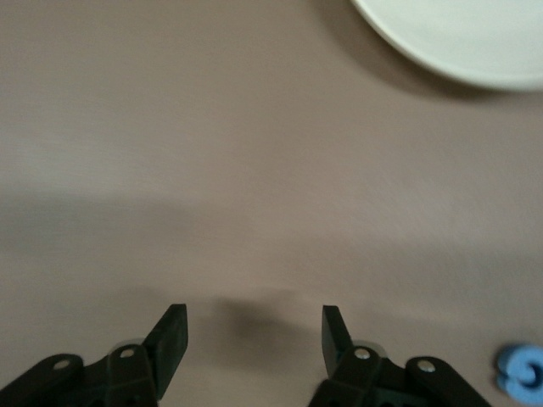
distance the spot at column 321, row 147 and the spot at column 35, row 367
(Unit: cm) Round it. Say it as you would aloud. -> sixteen centimetres
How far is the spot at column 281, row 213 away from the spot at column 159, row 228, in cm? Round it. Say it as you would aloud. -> seven centimetres
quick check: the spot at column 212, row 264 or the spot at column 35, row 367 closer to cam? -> the spot at column 35, row 367
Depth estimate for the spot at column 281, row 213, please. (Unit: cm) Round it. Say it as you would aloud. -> nineteen centimetres
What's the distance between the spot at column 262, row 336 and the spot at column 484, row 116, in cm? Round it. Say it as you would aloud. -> eighteen centimetres
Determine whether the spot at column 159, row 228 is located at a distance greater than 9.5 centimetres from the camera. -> yes
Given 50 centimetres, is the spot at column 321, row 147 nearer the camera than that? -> yes
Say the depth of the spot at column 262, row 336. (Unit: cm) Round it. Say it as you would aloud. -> eighteen centimetres
